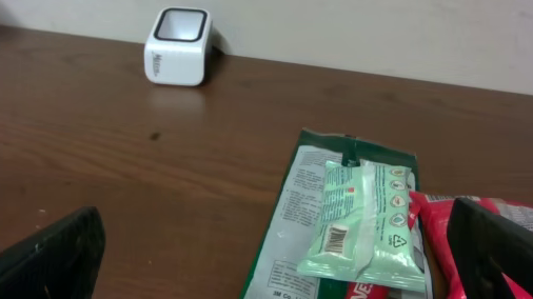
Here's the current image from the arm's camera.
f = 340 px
With depth held fixed, what translation aligns the gripper with the barcode at (334, 238)?
[A] 0.049 metres to the right, 0.128 metres down
[B] 0.049 metres to the right, 0.128 metres up
[C] 0.049 metres to the left, 0.128 metres down
[D] 0.049 metres to the left, 0.128 metres up
=> A
Could you work out how far sideways the hand needs to shift to line up with the packets at (275, 225)?
=> 0.004 metres to the right.
What is the distance between the camera and the packets at (275, 225)?
[A] 0.292 metres
[B] 0.137 metres
=> A
What is the projected distance from the fingertips to the barcode at (334, 238) along the approach direction?
[A] 0.060 metres
[B] 0.087 metres
[C] 0.125 metres
=> C
